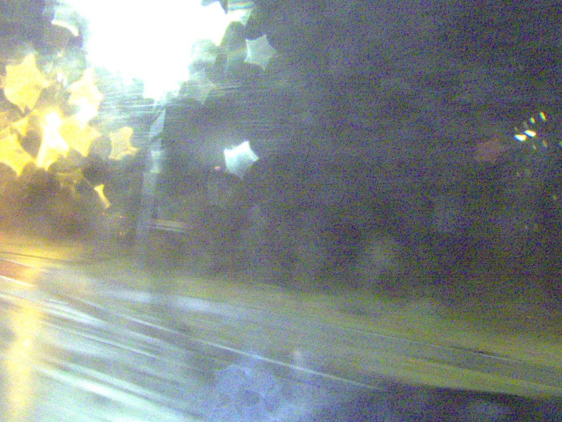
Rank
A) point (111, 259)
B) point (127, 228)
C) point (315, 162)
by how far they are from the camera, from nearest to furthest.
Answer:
point (315, 162), point (111, 259), point (127, 228)

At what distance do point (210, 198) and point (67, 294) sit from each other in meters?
11.5

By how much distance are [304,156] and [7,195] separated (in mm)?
34776

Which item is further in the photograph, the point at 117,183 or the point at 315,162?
the point at 117,183

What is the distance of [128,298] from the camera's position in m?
12.4

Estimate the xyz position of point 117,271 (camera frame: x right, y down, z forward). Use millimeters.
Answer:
(-6571, 2326, 19803)

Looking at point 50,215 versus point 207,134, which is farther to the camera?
point 50,215

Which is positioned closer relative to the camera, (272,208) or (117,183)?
(272,208)

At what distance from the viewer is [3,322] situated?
24.6 feet

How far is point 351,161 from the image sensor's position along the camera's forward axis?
21773 mm

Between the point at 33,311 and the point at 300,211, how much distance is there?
15265 millimetres

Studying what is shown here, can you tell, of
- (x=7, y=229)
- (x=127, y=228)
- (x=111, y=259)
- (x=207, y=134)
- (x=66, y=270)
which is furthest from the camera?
(x=127, y=228)

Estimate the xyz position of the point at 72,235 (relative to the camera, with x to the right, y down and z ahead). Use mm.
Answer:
(-16591, 1847, 39285)

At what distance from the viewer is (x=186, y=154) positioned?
417 inches

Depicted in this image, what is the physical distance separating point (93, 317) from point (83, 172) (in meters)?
46.6

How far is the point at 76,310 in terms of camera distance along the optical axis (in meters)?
9.83

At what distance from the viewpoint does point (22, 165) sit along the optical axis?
48.6m

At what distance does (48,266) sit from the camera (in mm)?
18393

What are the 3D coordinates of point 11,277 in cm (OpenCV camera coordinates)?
(-763, 177, 1369)

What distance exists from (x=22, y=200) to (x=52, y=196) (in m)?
3.11

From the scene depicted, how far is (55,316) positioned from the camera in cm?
868

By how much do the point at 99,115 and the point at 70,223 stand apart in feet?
114

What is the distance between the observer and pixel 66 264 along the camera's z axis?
67.9ft
